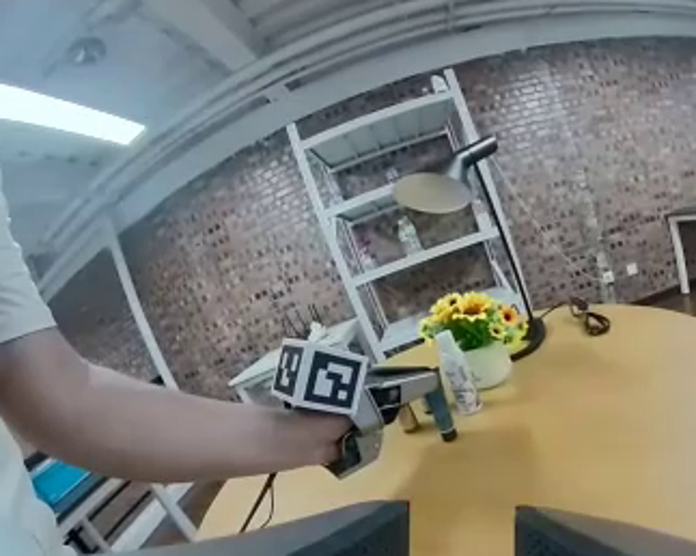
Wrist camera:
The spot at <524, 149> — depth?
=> Roughly 2.23 metres.
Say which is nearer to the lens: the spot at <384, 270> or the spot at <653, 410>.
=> The spot at <653, 410>.
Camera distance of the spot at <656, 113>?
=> Roughly 1.87 metres.
